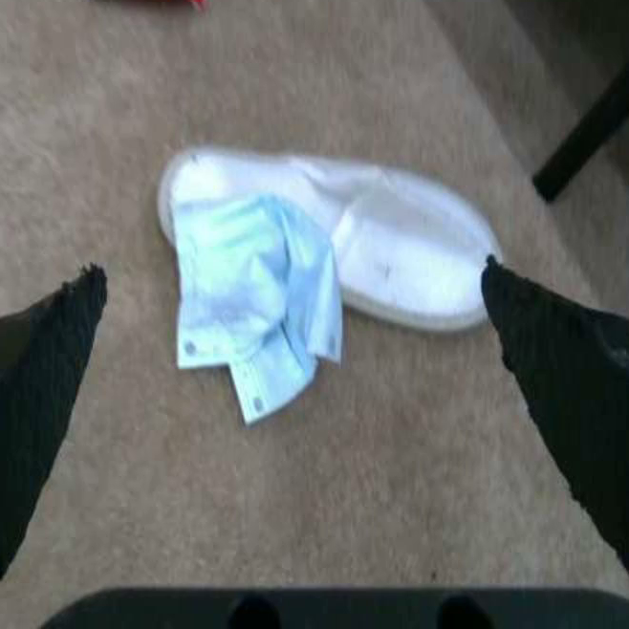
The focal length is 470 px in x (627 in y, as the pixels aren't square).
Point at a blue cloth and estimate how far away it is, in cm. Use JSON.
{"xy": [260, 300], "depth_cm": 30.2}
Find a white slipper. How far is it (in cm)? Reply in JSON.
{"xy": [413, 243], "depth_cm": 35.1}
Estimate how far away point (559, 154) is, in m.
0.44
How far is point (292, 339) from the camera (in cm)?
31.3
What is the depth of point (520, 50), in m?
0.55
